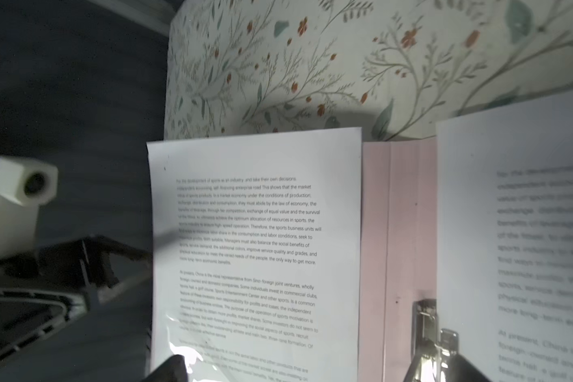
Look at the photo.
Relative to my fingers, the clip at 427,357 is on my right.
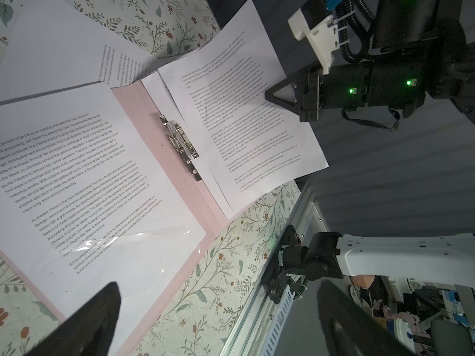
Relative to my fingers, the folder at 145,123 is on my left.
